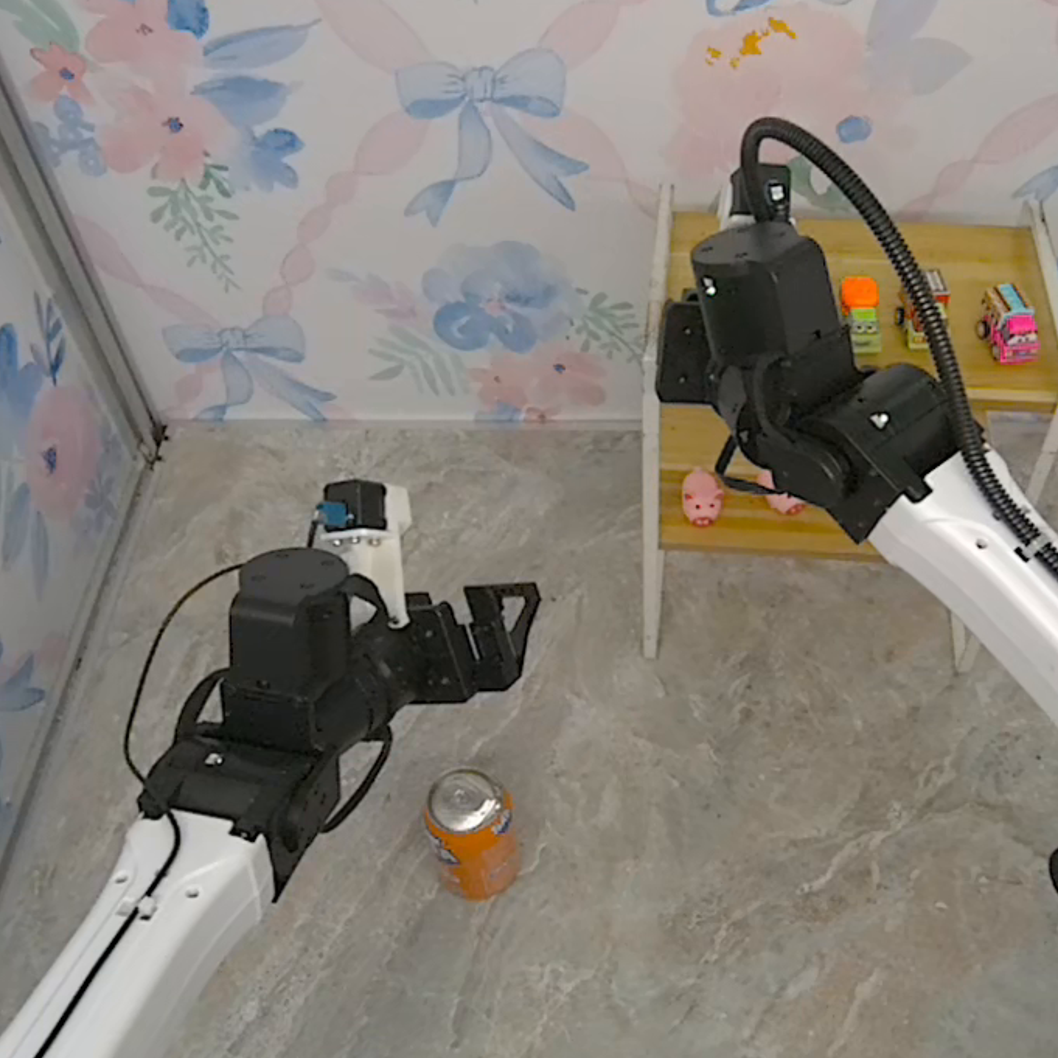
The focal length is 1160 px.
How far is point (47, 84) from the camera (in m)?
0.96
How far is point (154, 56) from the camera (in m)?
0.95
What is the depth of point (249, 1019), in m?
0.85
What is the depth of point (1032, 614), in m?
0.54
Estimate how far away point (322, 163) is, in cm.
103.5
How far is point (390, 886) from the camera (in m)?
0.92
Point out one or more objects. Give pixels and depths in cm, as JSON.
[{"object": "orange soda can", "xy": [469, 819], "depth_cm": 83.2}]
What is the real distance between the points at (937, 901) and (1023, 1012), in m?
0.10
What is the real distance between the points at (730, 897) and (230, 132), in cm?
76.9
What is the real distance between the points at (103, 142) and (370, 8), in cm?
27.5
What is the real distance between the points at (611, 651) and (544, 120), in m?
0.47
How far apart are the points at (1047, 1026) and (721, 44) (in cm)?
80.6
